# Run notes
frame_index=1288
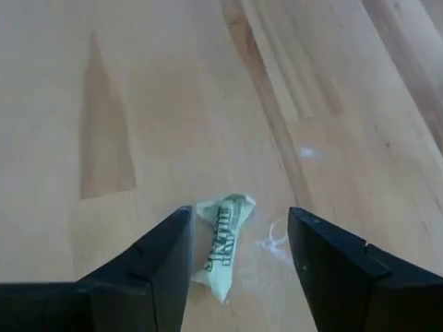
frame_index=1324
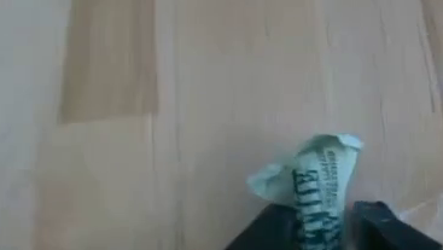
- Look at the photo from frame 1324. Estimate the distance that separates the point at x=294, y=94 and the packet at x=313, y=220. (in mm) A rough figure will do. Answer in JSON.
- {"answer_mm": 33}
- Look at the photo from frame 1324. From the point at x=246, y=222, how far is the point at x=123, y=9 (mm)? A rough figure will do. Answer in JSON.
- {"answer_mm": 66}
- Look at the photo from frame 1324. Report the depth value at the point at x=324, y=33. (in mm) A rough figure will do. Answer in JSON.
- {"answer_mm": 105}
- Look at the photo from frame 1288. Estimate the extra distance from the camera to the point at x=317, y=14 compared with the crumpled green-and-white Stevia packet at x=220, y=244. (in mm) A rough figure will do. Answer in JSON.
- {"answer_mm": 69}
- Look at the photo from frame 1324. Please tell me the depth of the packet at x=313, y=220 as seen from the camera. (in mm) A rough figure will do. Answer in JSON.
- {"answer_mm": 89}
